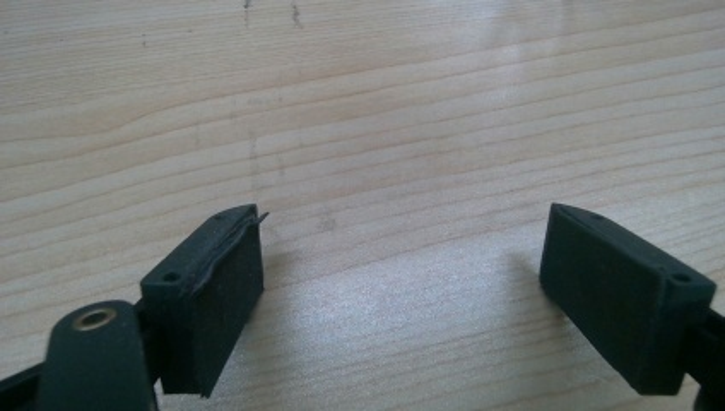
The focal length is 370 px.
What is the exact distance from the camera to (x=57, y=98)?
0.463 feet

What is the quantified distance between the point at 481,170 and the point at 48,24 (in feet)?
0.630

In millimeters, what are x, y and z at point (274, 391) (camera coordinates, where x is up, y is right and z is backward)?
(-48, -23, -95)

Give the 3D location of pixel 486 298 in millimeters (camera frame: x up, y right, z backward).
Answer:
(-27, 35, -106)

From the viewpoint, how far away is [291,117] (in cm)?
13.5

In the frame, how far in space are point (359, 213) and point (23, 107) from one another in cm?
13.5

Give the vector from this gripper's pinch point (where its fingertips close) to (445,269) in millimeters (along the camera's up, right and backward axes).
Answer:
(-11, 15, 4)

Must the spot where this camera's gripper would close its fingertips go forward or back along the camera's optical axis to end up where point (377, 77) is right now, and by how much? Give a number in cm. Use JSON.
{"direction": "forward", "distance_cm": 3.1}

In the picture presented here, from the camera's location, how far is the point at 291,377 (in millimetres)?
97

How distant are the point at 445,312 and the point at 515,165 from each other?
0.186ft

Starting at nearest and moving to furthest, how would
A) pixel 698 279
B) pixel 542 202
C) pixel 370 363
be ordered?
pixel 698 279 → pixel 370 363 → pixel 542 202

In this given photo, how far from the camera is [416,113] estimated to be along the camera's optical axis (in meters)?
0.136

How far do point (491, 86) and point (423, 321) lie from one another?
0.304ft

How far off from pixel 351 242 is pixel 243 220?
0.039 meters

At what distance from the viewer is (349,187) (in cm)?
12.2

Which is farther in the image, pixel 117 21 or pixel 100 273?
pixel 117 21

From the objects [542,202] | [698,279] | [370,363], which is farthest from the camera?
[542,202]

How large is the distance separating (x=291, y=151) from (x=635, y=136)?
122 mm

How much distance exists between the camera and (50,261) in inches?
4.38

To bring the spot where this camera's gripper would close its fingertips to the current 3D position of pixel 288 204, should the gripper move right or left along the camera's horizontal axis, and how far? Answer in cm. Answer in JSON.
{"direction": "left", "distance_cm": 3.4}

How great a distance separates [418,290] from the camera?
10.7 cm

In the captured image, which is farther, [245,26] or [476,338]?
[245,26]

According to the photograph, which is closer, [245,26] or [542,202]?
[542,202]

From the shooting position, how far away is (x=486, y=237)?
11.4 centimetres

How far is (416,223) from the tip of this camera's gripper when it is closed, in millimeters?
8

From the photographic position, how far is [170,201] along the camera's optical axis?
12.0 centimetres

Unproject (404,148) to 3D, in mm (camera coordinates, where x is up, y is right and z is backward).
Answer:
(20, 14, -129)
